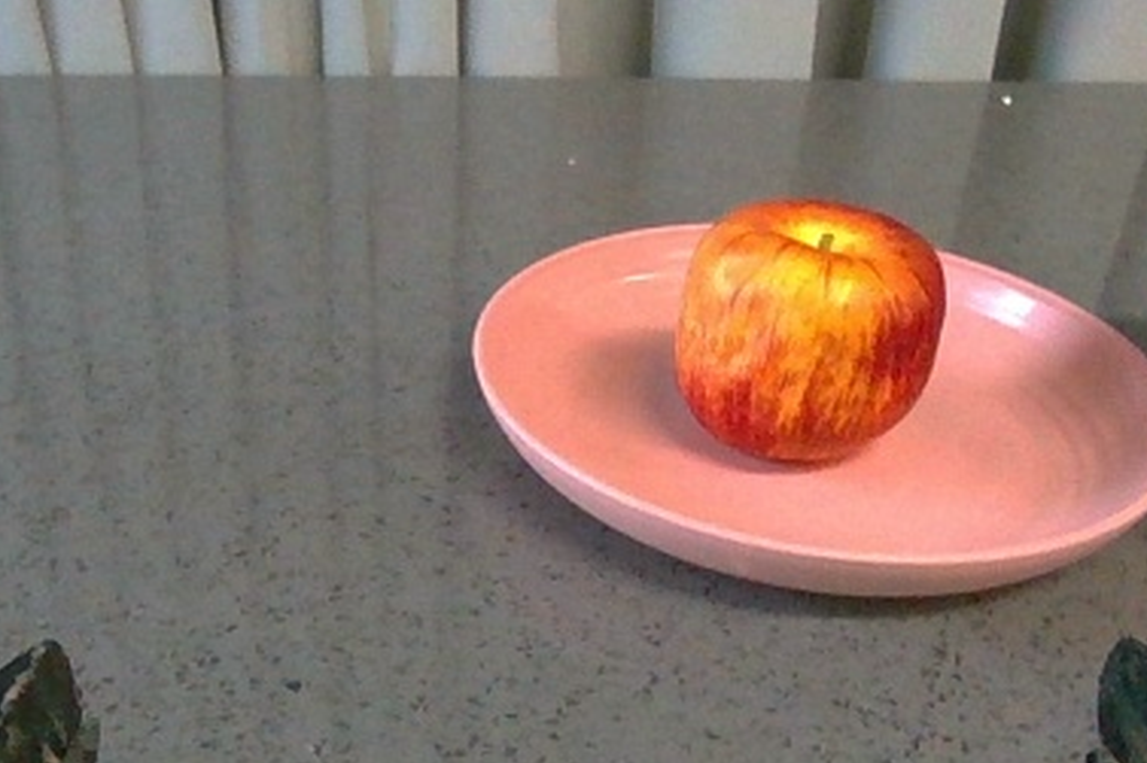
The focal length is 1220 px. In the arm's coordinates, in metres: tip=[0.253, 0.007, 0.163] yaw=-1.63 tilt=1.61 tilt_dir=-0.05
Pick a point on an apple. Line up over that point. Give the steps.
Apple: at (807, 323)
Spot straight below the gripper: below the picture
Offset right in the picture ≈ 0.079 m
Offset up in the picture ≈ 0.198 m
Picture right, in the arm's axes = (cos(yaw), sin(yaw)) = (cos(-1.63), sin(-1.63)) = (-0.059, -0.998)
Picture up, in the arm's axes = (-sin(yaw), cos(yaw)) = (0.998, -0.059)
Move = offset right × picture right + offset up × picture up = 0.079 × (-0.059, -0.998) + 0.198 × (0.998, -0.059) = (0.193, -0.091) m
Goal = tip + move = (0.253, 0.007) + (0.193, -0.091) = (0.446, -0.084) m
Distance to move = √(0.193² + (-0.091)²) = 0.213 m
Lined up before the move (within 0.02 m)? 0.213 ≥ 0.02, so no
